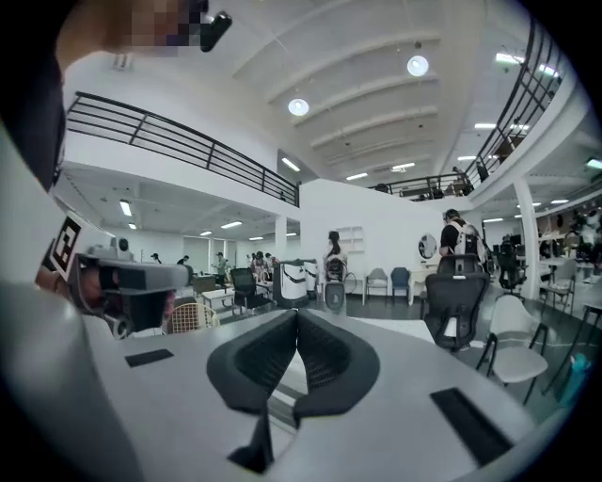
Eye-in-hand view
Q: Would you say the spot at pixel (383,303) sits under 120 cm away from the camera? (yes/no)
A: No
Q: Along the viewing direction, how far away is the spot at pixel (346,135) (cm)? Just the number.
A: 445.3
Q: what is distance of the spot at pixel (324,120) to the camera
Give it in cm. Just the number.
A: 403.1
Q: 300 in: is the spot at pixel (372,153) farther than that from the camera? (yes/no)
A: No
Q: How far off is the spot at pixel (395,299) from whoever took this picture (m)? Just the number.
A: 2.727
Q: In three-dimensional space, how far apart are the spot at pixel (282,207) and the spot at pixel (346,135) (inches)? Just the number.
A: 148.6
